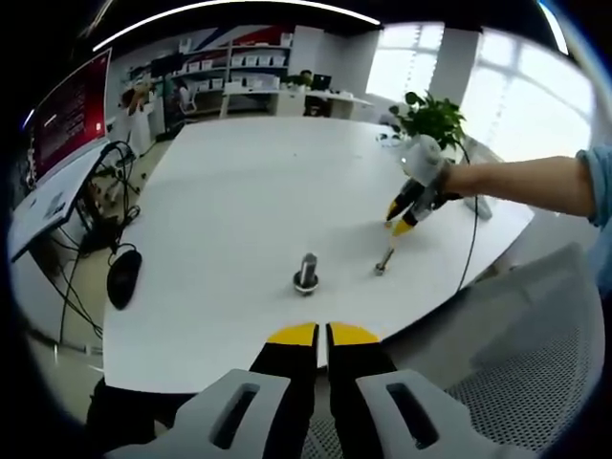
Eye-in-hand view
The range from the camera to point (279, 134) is 31.2 inches.
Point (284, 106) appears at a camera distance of 103.2 inches.
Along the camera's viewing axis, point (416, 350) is 9.5 inches out.
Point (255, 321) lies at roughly 9.7 inches from the camera.
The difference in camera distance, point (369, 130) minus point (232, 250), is 31.2 inches.
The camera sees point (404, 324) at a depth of 10.6 inches.
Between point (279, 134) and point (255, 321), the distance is 30.6 inches.
